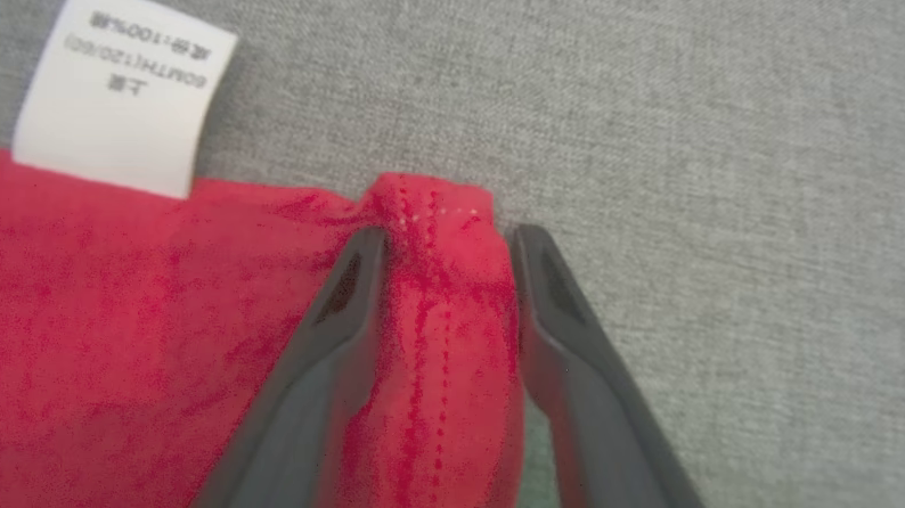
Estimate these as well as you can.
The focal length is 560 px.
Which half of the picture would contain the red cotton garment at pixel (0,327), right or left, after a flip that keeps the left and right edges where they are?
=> left
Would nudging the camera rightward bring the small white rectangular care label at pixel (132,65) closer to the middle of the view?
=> no
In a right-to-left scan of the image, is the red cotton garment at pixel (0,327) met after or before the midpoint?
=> after
